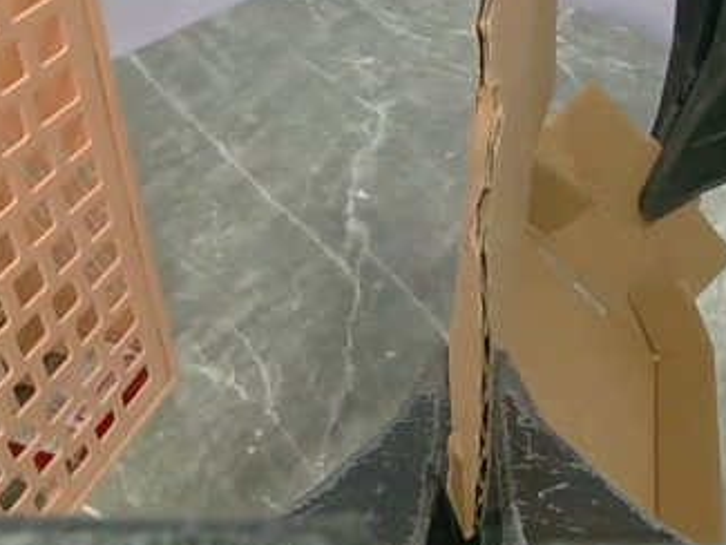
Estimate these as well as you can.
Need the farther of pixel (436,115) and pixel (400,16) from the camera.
pixel (400,16)
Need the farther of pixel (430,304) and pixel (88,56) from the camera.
pixel (430,304)
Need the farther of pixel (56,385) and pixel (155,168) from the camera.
pixel (155,168)
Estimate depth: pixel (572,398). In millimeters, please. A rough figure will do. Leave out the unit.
345
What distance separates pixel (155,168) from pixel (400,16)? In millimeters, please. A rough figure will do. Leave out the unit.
281
